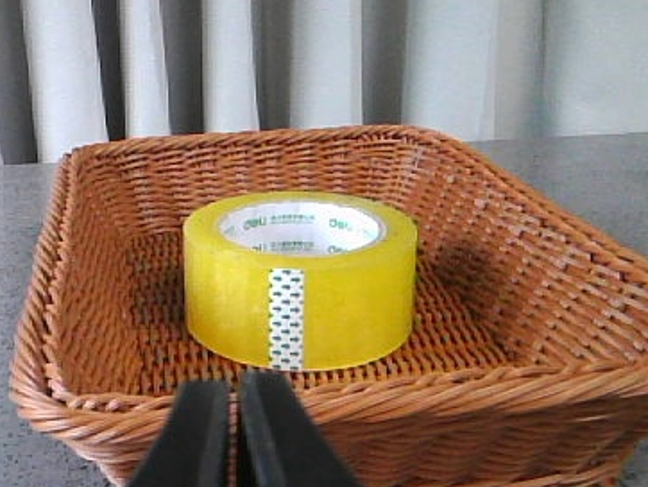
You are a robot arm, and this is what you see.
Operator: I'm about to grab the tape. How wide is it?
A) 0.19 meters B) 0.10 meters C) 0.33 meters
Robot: B
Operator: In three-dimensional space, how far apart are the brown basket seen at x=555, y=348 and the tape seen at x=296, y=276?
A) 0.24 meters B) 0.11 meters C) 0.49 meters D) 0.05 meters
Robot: B
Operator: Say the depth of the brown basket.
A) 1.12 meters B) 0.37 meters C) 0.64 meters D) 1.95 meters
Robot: B
